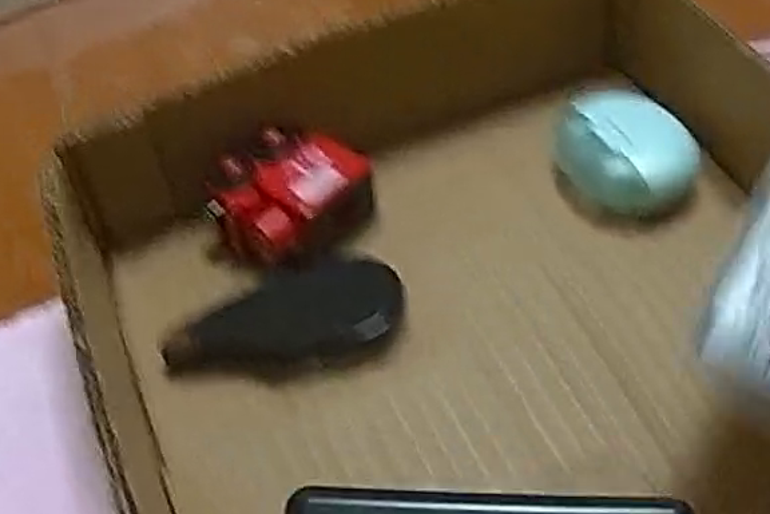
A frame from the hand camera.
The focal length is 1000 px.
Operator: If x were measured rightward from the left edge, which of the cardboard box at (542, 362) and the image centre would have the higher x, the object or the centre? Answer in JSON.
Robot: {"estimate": "the object"}
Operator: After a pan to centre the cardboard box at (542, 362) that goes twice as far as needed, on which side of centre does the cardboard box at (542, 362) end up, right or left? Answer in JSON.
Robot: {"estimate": "left"}
